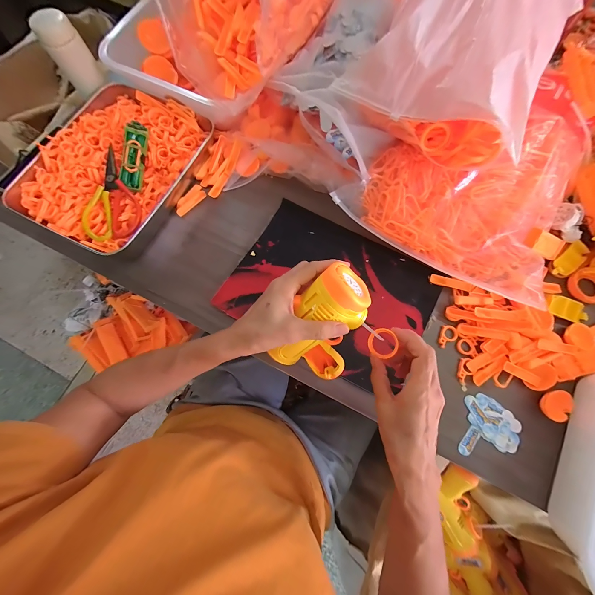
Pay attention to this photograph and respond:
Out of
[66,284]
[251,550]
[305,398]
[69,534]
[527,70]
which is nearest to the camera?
[69,534]

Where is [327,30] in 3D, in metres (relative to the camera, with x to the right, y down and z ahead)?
(0.048, -0.424, 0.401)

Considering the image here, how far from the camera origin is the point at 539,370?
0.375 meters

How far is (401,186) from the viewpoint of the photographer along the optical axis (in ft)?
1.233

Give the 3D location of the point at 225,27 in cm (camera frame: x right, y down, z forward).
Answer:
(-11.4, -42.8, 40.2)

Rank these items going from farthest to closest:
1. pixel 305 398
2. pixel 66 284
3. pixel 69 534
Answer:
pixel 66 284
pixel 305 398
pixel 69 534

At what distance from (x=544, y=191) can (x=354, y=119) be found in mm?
289

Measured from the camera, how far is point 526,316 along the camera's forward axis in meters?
0.369

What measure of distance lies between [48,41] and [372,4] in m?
0.521

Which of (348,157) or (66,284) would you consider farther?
(66,284)

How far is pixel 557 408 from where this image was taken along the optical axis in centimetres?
35.5

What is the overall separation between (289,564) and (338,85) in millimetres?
544

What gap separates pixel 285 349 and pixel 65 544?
0.211m

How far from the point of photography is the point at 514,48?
0.276 metres

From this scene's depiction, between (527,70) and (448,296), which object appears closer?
(527,70)

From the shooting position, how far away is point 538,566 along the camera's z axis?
20.19 inches

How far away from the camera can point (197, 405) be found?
45.1 centimetres

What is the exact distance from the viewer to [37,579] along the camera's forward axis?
0.466 feet

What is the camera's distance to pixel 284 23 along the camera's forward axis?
37.6 cm

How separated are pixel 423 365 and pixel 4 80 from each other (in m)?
1.189

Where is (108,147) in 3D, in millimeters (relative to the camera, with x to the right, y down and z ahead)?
(-324, -257, 434)

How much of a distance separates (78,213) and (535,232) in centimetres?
67.5
